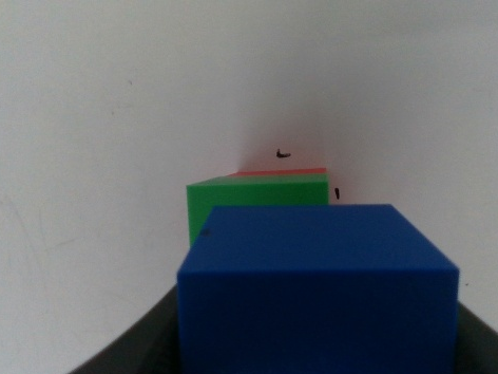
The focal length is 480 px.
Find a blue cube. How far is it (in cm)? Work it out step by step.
Position in the image: (318, 284)
Edges: (178, 292), (457, 292)
Apparent size = 457 − 178 = 279 px
Actual size ≈ 5.0 cm
Depth = focal length × actual size / apparent size = 480 × 5.0 / 279 = 8.6 cm
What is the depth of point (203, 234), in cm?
11.0
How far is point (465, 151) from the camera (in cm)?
25.2
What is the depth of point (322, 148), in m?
0.26
